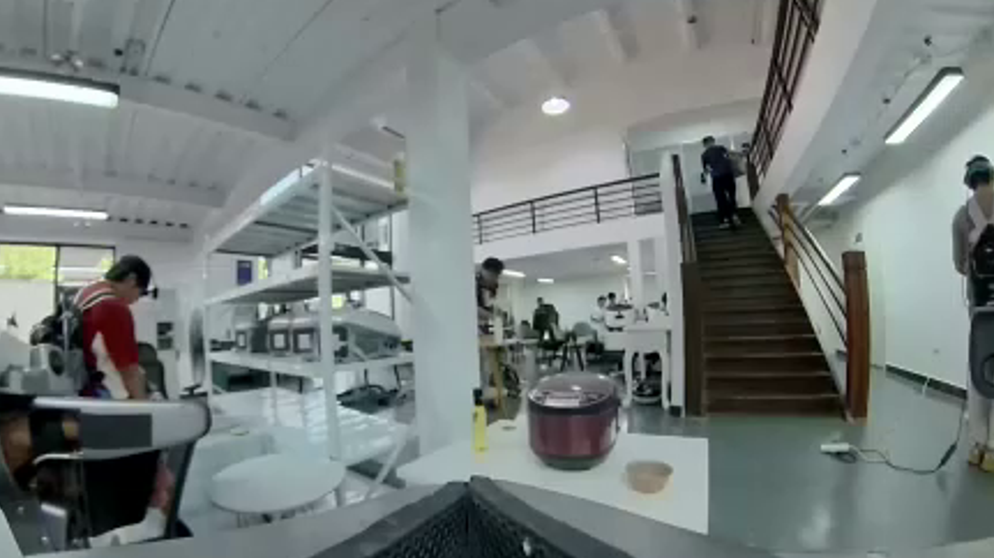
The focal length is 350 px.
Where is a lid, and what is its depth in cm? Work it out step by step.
Location: (561, 390)
Opposite edges: (531, 390), (614, 390)
Span in the image = 614 - 531 = 83 px
True span ≈ 23.0 cm
Distance = focal length × true span / span in the image = 350 × 23.0 / 83 = 97.0 cm
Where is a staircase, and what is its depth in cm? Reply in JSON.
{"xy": [762, 351], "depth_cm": 277.4}
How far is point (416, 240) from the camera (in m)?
1.62
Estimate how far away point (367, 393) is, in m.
4.30
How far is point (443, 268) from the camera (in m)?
1.56
